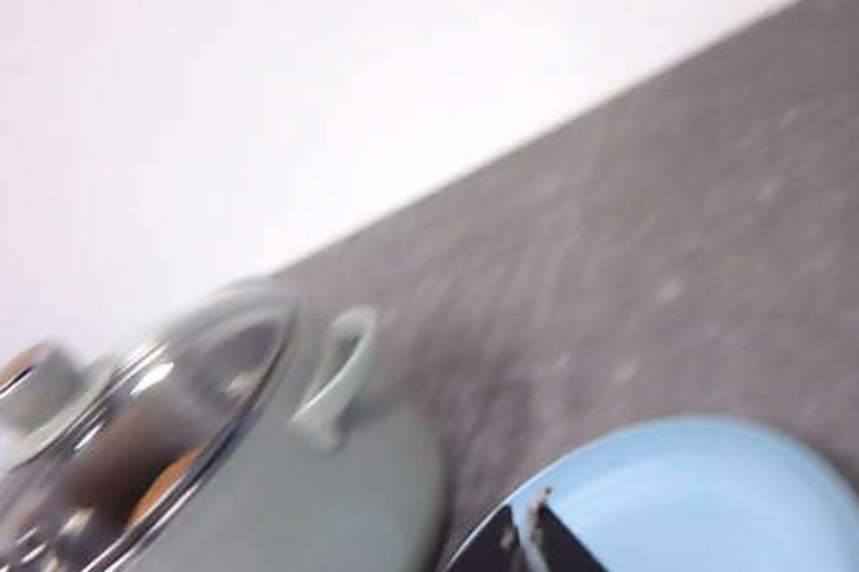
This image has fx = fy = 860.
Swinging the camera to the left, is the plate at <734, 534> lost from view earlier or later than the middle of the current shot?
earlier
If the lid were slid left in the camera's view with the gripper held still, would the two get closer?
no
